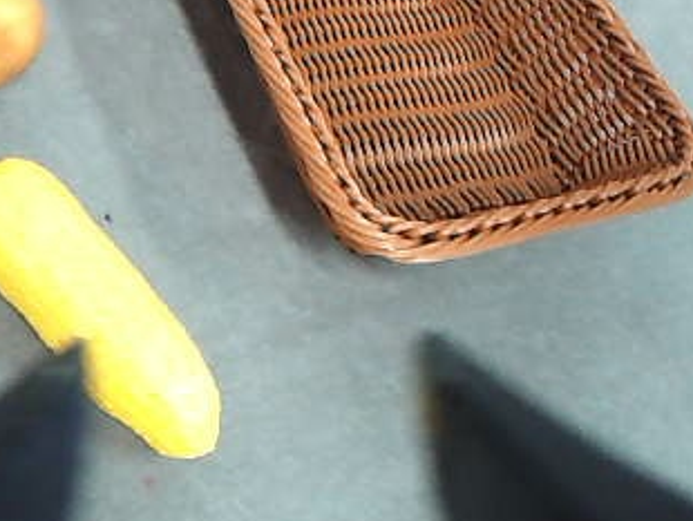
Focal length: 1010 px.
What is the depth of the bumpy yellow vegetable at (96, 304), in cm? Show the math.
Physical size ≈ 4.1 cm
Opposite edges: (50, 345), (137, 269)
Size in the image = √((137 - 50)² + (345 - 269)²) = 116 px
Distance = focal length × physical size / size in the image = 1010 × 4.1 / 116 = 35.7 cm
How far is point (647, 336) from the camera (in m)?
0.473
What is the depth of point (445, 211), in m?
0.465
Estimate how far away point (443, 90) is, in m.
0.511
